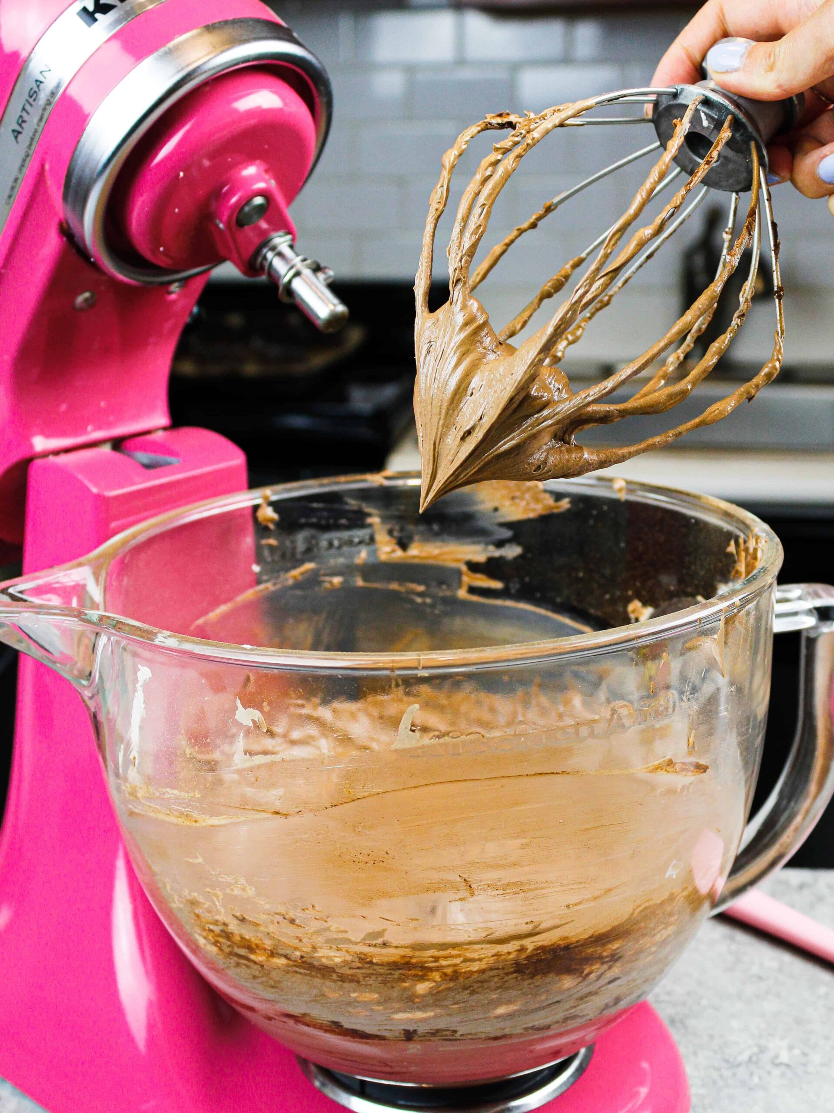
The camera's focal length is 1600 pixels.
| the silver trim band at x=152, y=104 span | 100 millimeters |
| the silver trim band at x=152, y=104 depth value | 543 millimeters |
